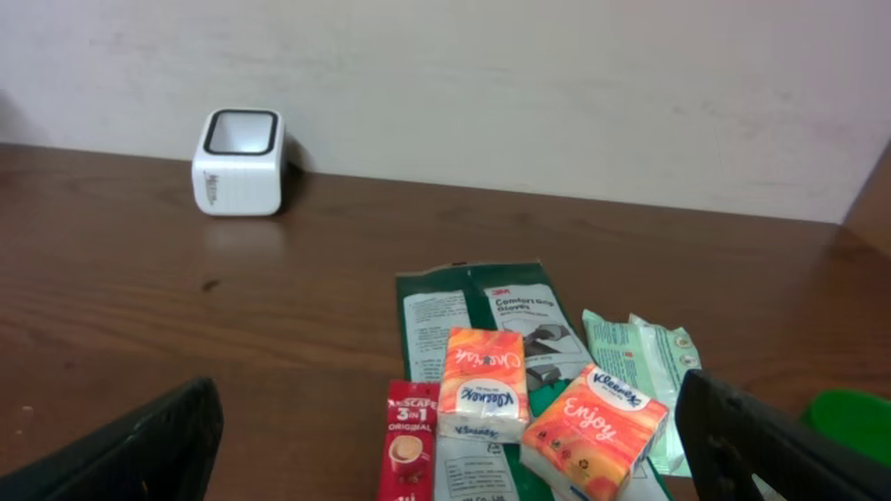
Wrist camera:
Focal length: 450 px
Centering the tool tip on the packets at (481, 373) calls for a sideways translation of 23 mm to the right.
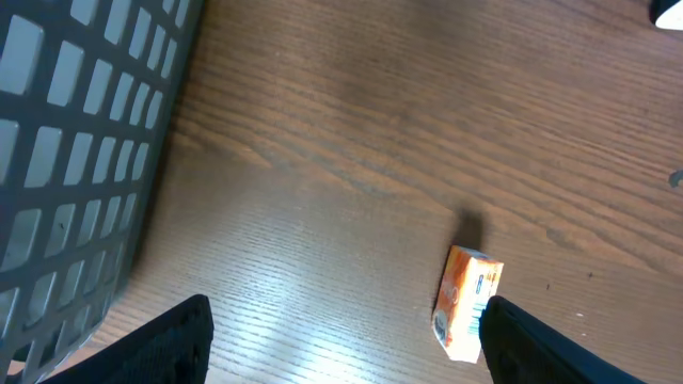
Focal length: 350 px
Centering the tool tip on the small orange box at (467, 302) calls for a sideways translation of 88 mm to the right.
